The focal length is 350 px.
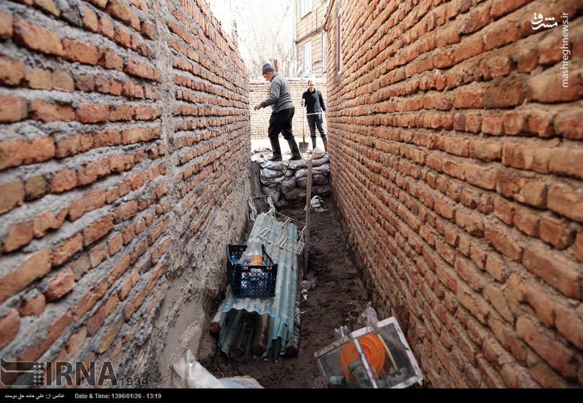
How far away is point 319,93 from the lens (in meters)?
8.83

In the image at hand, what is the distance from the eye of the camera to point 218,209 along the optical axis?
3.81m

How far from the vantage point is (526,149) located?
1.22 meters

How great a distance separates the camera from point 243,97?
233 inches

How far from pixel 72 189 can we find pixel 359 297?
305cm

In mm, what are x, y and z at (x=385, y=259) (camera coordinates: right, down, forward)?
(791, 488, 2971)

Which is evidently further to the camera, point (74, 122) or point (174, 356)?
point (174, 356)

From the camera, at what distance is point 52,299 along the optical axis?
3.83 ft

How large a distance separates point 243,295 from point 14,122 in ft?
7.77

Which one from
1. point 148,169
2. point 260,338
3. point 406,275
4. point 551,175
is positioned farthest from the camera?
point 260,338

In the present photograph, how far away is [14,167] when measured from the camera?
103cm

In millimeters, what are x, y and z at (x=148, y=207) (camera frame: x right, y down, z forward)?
(-790, 32, 1956)

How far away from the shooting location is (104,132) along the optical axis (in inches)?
59.7

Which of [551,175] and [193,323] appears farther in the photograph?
[193,323]

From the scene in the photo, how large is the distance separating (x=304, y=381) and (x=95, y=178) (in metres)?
2.16

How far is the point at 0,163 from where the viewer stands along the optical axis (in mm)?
968

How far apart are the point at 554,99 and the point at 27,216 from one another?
165cm

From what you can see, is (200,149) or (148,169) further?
(200,149)

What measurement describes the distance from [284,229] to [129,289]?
3368mm

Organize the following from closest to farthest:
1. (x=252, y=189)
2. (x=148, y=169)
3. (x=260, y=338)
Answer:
(x=148, y=169)
(x=260, y=338)
(x=252, y=189)

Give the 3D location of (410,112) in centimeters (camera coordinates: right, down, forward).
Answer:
(78, -58, 233)

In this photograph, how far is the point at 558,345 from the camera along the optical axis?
42.4 inches

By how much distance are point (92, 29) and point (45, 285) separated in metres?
1.02
